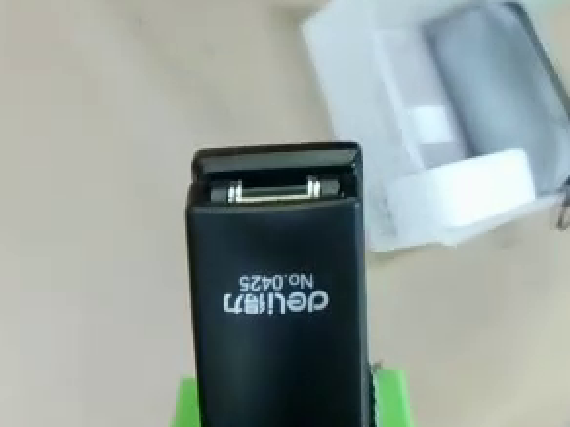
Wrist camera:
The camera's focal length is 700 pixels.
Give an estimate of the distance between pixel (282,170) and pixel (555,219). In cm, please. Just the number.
72.1
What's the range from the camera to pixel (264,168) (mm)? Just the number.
116
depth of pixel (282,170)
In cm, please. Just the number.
11.7
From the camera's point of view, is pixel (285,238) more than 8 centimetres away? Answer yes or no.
yes
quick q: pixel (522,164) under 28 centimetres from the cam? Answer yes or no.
no
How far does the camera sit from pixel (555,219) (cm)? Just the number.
76.7
